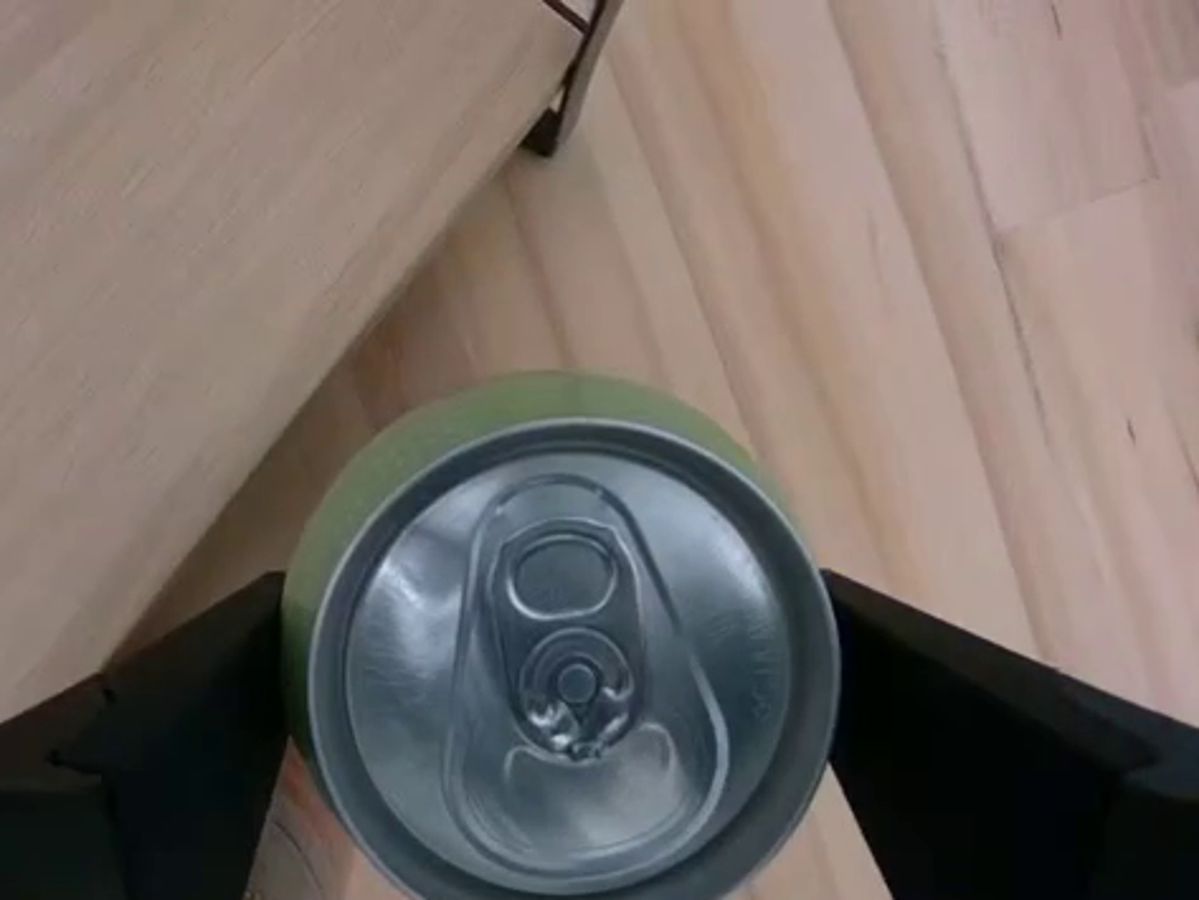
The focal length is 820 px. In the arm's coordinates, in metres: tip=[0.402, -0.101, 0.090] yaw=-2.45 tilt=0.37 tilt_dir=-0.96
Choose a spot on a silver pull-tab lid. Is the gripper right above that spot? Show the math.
Silver pull-tab lid: at (556, 635)
Where the gripper would land: (562, 600)
Gap right in the picture: about -0.004 m
Gap up in the picture: about 0.000 m
Picture right, in the arm's axes = (cos(yaw), sin(yaw)) = (cos(-2.45), sin(-2.45)) = (-0.770, -0.638)
Picture up, in the arm's axes = (-sin(yaw), cos(yaw)) = (0.638, -0.770)
Move = gap right * picture right + gap up * picture up = -0.004 * (-0.770, -0.638) + 0.000 * (0.638, -0.770) = (0.003, 0.003) m
Target = tip + move = (0.402, -0.101) + (0.003, 0.003) = (0.405, -0.098) m
Distance to move = sqrt(0.003^2 + 0.003^2) = 0.004 m
Lined up (within 0.02 m)? 0.004 < 0.02, so yes
